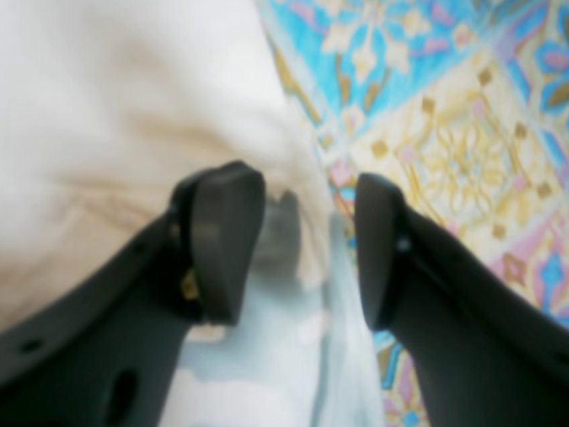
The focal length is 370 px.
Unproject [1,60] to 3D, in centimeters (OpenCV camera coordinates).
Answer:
(-12.4, -6.7, 16.4)

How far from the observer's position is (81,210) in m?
0.169

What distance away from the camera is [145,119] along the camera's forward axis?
6.70 inches

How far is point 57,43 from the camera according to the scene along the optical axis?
6.50 inches

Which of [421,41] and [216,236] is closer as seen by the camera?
[216,236]

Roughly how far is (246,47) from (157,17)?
0.135 feet

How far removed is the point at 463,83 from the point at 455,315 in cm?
15.4

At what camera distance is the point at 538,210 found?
0.624 feet

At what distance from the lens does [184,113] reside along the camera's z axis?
0.171m

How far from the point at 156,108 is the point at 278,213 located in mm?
74

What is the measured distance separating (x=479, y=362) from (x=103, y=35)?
7.37 inches

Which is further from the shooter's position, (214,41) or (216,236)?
(214,41)

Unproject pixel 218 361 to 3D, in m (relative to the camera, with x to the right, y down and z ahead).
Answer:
(-0.031, 0.071, 0.175)

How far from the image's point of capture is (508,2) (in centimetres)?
18.1

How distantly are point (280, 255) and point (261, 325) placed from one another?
3.5 centimetres

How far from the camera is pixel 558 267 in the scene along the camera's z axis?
192mm

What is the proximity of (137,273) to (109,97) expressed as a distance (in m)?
0.123

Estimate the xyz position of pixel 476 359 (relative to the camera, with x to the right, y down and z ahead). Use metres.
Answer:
(0.034, 0.026, 0.063)

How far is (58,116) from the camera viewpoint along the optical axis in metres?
0.166

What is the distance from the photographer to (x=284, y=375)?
177 millimetres

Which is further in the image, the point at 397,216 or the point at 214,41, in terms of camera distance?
the point at 214,41
